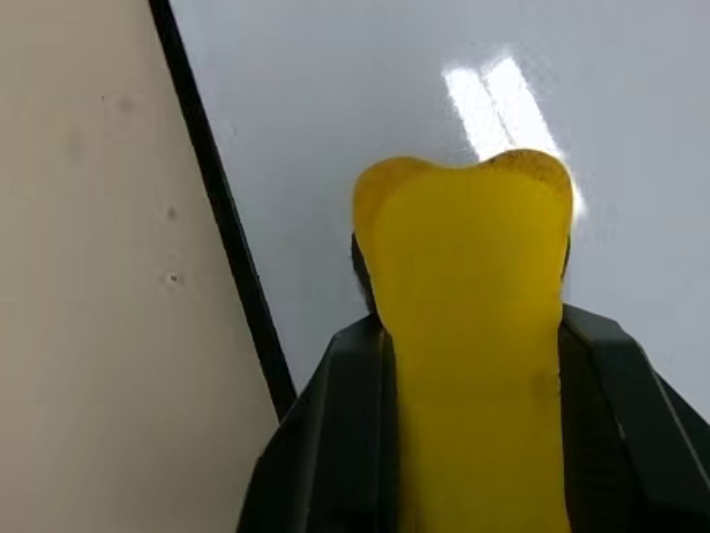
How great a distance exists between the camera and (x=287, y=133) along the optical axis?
12.5 cm

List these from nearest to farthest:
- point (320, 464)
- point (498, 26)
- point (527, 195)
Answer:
point (320, 464)
point (527, 195)
point (498, 26)

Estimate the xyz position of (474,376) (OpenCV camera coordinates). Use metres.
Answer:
(0.016, 0.015, 0.086)

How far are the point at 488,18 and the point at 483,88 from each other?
0.015 meters

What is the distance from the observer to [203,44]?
13.2 centimetres

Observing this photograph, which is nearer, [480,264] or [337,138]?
[480,264]

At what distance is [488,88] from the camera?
125 millimetres

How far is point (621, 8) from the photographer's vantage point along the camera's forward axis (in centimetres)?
12.6

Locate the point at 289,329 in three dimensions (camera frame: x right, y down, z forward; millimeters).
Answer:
(-11, 11, 115)

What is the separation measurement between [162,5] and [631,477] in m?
0.117

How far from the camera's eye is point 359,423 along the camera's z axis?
7.1 centimetres

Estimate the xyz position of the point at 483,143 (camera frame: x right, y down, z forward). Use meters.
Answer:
(0.025, -0.024, 0.123)

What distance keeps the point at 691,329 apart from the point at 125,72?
0.117m

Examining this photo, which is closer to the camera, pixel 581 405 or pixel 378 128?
pixel 581 405

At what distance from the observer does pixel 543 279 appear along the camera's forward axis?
0.294ft

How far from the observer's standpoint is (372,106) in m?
0.125

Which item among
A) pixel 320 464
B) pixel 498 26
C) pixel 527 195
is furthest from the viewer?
pixel 498 26

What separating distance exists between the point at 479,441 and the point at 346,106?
7.1 cm

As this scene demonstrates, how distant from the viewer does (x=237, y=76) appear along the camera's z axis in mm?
129

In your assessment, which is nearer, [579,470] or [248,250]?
[579,470]

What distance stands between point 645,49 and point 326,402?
0.098 meters

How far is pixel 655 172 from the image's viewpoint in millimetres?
117

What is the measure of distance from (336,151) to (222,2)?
4.1cm
